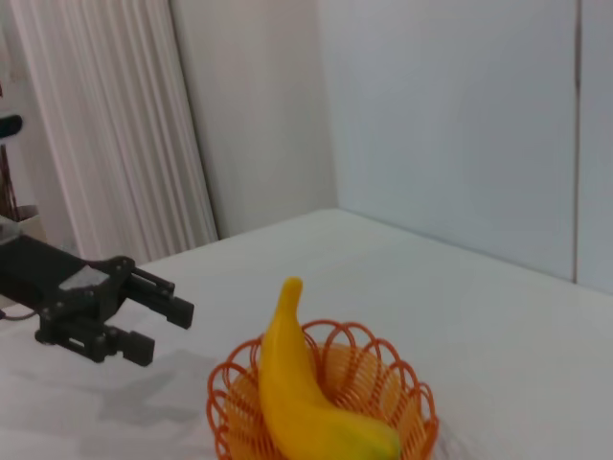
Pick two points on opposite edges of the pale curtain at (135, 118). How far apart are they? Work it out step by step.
Real size ~ 30.2 cm
Endpoints: (48, 137), (189, 107)
Apparent size = sqrt((189 - 48)**2 + (137 - 107)**2) = 144 px
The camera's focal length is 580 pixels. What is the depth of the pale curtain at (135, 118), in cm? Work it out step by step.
Depth = focal length * real size / apparent size = 580 * 30.2 / 144 = 121.6 cm
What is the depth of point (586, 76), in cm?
44.2
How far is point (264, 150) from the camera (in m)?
1.033
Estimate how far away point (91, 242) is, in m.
1.262
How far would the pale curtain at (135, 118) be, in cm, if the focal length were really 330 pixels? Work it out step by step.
Depth = focal length * real size / apparent size = 330 * 30.2 / 144 = 69.2 cm
